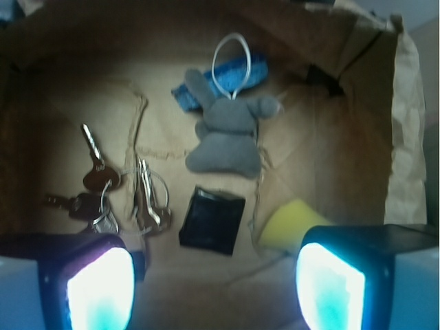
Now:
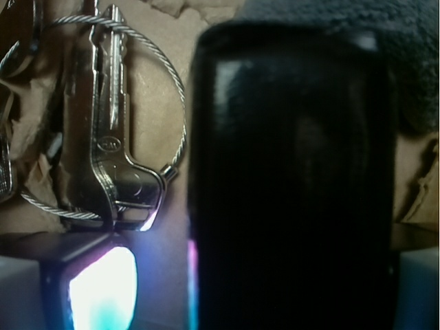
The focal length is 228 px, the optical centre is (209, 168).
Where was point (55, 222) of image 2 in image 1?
[140, 237]
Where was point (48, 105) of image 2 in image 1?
[133, 199]
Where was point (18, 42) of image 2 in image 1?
[113, 180]
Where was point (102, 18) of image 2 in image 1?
[142, 167]
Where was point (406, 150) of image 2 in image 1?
[249, 183]
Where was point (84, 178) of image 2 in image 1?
[148, 219]
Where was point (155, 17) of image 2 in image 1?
[158, 161]
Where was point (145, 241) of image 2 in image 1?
[172, 235]
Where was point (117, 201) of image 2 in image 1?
[161, 224]
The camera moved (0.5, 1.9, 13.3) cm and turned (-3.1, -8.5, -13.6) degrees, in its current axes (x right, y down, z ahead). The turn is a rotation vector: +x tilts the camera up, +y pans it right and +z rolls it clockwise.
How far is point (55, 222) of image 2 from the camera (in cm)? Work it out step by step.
Same point in image 1: (140, 237)
Lens distortion: too large to triangulate
Depth ≈ 6.3 cm
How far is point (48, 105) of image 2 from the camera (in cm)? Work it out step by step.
Same point in image 1: (133, 199)
Lens distortion: too large to triangulate
Depth ≈ 5.5 cm
